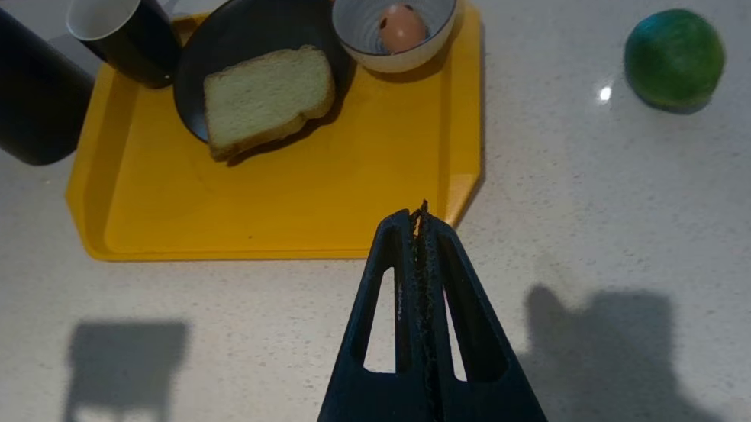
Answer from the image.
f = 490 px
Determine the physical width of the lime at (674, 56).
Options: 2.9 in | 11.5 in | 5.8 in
2.9 in
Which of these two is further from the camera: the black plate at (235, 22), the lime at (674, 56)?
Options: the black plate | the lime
the black plate
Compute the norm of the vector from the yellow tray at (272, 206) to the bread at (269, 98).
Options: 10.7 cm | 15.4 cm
10.7 cm
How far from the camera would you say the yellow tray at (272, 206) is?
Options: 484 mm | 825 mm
484 mm
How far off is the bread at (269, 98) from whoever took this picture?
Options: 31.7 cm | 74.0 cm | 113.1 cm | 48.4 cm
48.4 cm
